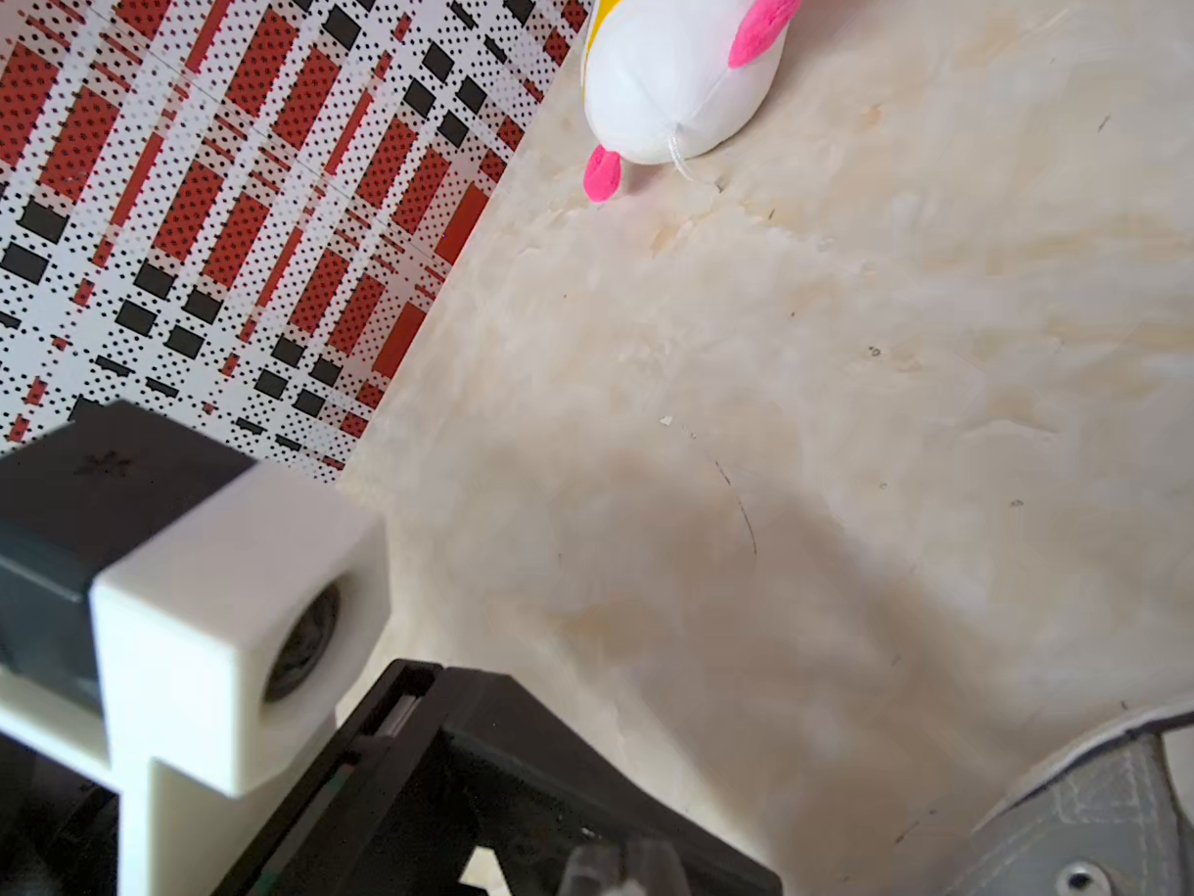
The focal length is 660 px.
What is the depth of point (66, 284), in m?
0.471
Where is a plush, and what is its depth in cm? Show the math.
Location: (684, 33)
Opposite edges: (582, 73), (774, 73)
Apparent size = 774 − 582 = 192 px
Physical size ≈ 9.3 cm
Distance = focal length × physical size / apparent size = 660 × 9.3 / 192 = 32.0 cm
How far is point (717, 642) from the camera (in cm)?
25.5
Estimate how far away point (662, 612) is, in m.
0.278
